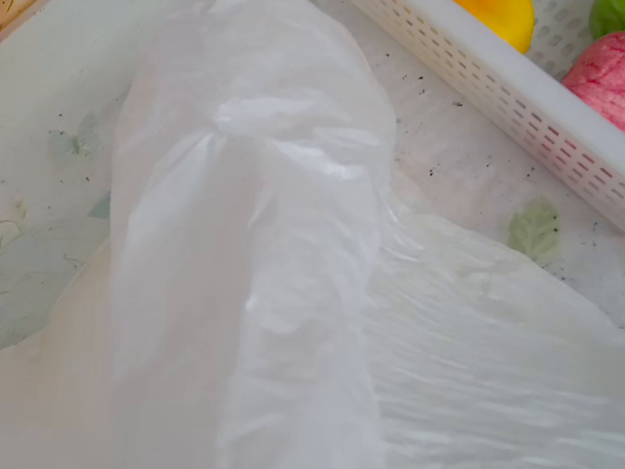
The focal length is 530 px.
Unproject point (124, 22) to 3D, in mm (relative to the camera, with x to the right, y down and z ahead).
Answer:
(-158, -163, 433)

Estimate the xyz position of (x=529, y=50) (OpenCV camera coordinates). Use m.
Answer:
(0.137, -0.110, 0.389)

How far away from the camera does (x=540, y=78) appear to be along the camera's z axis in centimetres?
26.7

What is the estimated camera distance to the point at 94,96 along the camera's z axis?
1.355 feet

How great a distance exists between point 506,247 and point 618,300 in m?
0.064

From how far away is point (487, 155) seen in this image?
37.2cm

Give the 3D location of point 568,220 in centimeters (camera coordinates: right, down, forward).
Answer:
(15.1, -0.6, 35.5)

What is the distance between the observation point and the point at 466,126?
1.247ft

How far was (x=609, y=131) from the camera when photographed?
0.257 m

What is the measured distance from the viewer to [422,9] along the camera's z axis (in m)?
0.289

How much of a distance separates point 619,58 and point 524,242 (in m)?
0.102

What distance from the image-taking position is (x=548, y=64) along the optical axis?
15.15 inches

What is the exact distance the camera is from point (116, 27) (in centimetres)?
43.2

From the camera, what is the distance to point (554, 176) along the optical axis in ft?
1.197
